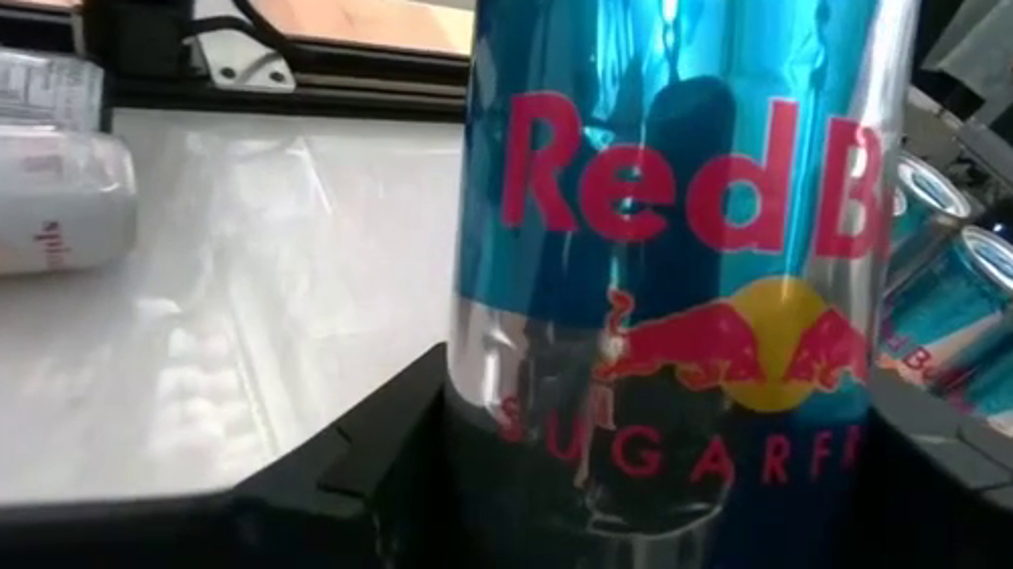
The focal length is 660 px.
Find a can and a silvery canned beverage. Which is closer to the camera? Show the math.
Can: pixel (689, 49), depth ≈ 6.4 cm
Silvery canned beverage: pixel (977, 294), depth ≈ 29.8 cm
Depths: 6.4 < 29.8
Closer: can
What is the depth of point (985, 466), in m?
0.07
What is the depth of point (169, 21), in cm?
37.8
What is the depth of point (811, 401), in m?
0.07
